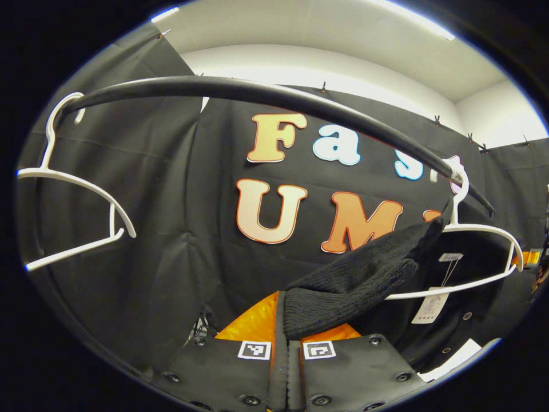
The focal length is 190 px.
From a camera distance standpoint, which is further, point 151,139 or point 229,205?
point 229,205

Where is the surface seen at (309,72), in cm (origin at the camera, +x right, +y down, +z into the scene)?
(23.5, -115.3, 101.4)

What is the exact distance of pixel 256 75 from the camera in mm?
1034

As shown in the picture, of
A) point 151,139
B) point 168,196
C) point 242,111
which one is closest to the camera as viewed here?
point 151,139

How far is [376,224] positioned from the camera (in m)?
0.75

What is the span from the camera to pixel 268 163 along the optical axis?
0.85 m

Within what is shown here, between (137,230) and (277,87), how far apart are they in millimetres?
771

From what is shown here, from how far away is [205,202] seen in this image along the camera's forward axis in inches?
34.98

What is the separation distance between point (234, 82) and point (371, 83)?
4.853 ft

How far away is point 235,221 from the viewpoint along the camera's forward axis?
88.2 cm

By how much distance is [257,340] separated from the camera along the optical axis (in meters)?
0.07

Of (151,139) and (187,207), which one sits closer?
(151,139)

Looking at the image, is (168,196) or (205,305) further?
(205,305)

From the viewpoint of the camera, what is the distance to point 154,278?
655mm

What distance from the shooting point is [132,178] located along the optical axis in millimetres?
546

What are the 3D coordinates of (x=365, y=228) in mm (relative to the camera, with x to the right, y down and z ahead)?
(416, 115, 758)

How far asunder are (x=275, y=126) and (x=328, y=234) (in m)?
0.66

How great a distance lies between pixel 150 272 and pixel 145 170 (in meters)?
0.50

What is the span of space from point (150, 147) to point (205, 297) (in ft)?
3.06

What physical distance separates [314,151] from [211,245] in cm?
74.2

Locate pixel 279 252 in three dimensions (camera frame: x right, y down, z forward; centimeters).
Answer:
(2.4, 24.8, 84.2)

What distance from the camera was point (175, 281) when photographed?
2.466 ft

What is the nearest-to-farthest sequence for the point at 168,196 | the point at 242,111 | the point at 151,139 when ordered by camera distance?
the point at 151,139 → the point at 168,196 → the point at 242,111
